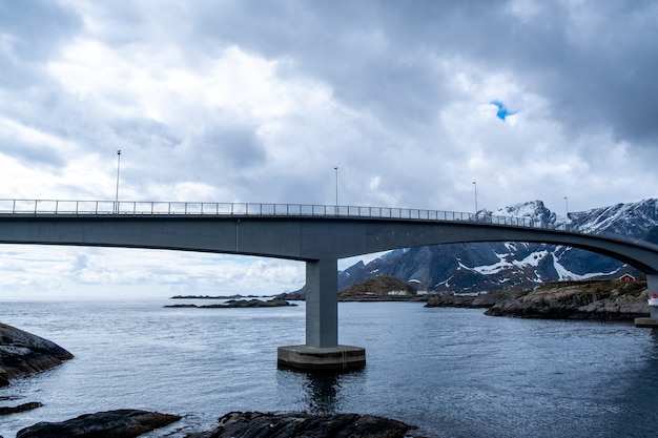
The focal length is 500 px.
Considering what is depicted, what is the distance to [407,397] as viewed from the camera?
98.0 feet

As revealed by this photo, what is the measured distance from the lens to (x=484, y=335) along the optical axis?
71.5m

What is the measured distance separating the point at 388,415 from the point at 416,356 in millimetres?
23708

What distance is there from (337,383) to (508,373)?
14.1 m

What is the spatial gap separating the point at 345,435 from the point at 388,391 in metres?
11.9

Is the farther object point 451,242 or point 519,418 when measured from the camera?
point 451,242

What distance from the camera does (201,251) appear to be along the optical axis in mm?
38188

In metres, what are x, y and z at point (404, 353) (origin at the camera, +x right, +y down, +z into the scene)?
(7.64, 13.68, 51.06)

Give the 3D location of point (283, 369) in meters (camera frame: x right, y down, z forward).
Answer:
(-3.61, 11.85, 39.59)

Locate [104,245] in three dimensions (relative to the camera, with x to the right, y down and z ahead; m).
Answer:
(-15.89, 1.86, 35.56)

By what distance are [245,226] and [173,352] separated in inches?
908

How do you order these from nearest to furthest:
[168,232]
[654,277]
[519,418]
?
[519,418], [168,232], [654,277]

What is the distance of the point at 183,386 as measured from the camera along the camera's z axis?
34.6 metres

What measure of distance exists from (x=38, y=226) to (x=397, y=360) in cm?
3081

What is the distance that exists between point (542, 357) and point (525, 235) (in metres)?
14.5

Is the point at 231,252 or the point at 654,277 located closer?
the point at 231,252

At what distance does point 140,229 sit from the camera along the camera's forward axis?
36188mm

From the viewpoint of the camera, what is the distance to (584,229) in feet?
216

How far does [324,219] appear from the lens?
133ft

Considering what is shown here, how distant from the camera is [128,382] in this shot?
36.0 metres

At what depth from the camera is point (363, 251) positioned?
42.2 meters

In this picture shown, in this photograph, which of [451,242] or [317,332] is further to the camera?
[451,242]

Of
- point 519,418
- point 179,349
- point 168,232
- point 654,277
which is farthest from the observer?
point 654,277
